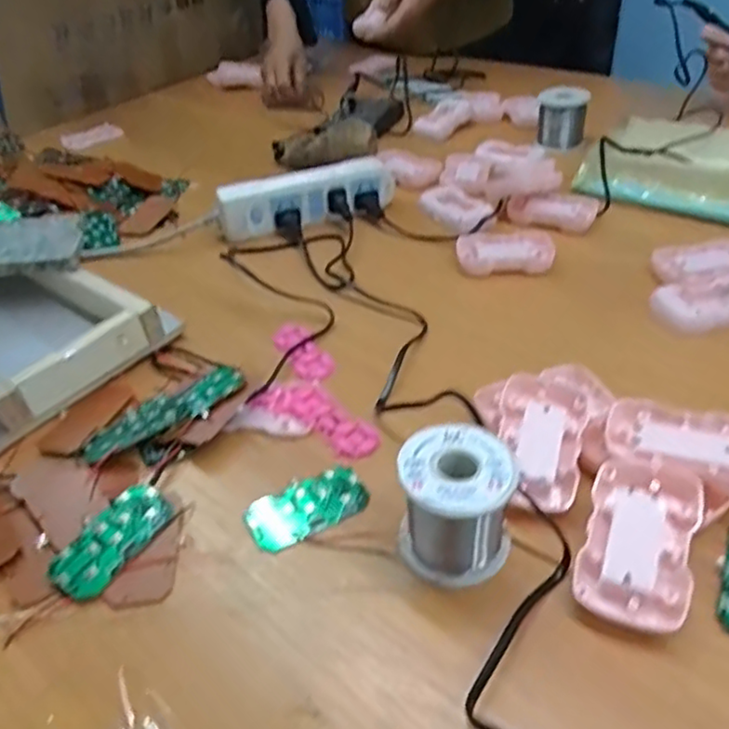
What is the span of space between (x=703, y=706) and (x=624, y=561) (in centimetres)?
7.0

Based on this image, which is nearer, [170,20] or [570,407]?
[570,407]

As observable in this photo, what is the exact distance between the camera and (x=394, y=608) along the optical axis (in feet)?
1.14

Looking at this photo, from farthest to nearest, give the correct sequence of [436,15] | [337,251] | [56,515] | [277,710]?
1. [436,15]
2. [337,251]
3. [56,515]
4. [277,710]

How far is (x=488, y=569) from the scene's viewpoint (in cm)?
35.8

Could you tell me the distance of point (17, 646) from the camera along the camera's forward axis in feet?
1.12

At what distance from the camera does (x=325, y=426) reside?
453mm

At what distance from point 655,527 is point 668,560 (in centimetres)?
1.8

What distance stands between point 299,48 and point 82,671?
101.0 centimetres

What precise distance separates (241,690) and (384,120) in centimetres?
82.8

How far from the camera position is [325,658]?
0.33 m

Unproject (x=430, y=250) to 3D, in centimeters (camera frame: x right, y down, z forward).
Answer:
(6.4, -11.2, 64.0)

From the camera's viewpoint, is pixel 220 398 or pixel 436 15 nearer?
pixel 220 398

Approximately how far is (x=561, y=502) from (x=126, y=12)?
1.12 metres

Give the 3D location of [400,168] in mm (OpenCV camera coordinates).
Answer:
(44, -239, 795)

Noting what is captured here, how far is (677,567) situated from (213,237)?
1.763ft

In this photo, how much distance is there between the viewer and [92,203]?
0.76 meters

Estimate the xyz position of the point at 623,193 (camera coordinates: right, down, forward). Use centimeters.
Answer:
(27.5, -18.1, 69.1)

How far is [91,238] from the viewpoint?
0.69m

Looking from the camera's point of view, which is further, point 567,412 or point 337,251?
point 337,251

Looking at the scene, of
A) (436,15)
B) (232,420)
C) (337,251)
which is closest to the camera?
(232,420)

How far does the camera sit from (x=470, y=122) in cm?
91.9

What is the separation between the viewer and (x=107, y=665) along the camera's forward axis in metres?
0.33
